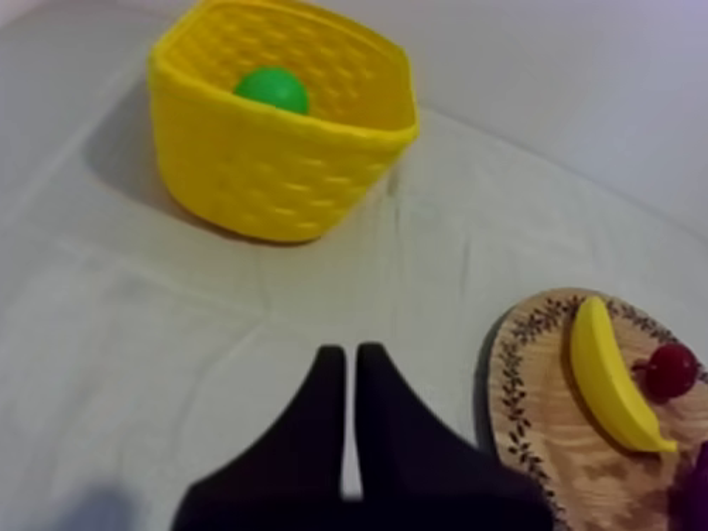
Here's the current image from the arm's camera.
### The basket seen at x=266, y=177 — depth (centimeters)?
The depth is 35.8cm.

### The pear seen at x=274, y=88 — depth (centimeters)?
The depth is 45.3cm.

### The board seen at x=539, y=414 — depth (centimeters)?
The depth is 38.0cm.

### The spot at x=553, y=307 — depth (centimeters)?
The depth is 46.3cm.

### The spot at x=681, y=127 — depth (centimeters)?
The depth is 66.1cm.

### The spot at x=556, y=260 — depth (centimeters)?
The depth is 54.4cm.

